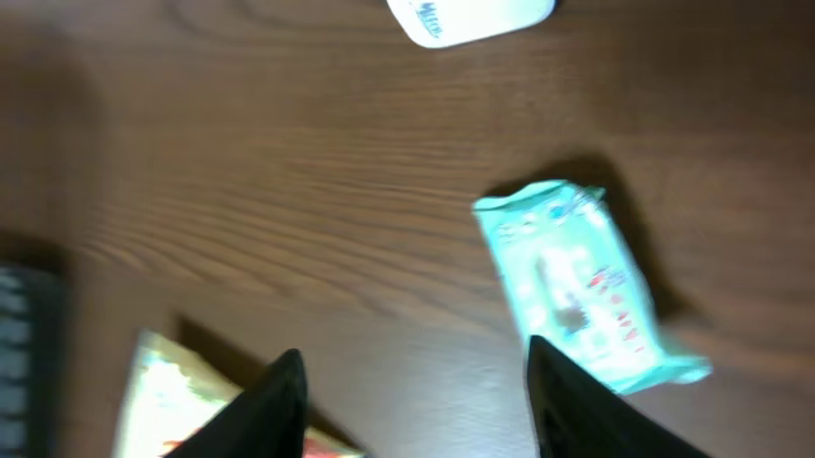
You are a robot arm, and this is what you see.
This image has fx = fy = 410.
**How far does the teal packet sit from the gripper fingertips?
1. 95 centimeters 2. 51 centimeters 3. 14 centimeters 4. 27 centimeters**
3.

